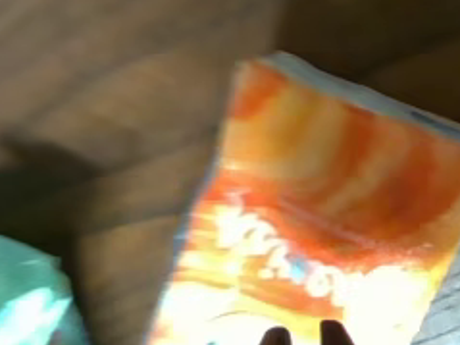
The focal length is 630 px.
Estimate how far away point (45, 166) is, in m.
0.18
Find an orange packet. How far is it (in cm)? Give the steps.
Location: (326, 241)
Edge pixels: (190, 209), (427, 305)
Span in the image = √((427 − 190)² + (305 − 209)²) = 256 px
Actual span ≈ 5.2 cm
Distance = focal length × actual span / span in the image = 630 × 5.2 / 256 = 12.8 cm
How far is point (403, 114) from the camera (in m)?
0.12
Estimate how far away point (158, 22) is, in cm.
15.8
